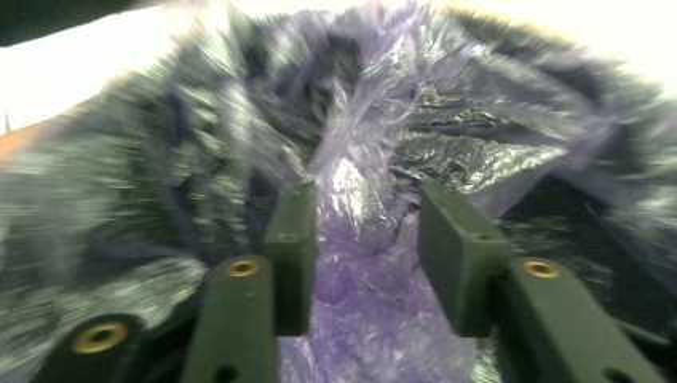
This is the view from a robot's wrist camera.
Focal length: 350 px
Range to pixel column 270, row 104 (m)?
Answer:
0.188 metres.
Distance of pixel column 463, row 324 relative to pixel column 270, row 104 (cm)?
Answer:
15.0 centimetres.
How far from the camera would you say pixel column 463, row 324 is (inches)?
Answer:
3.0 inches.
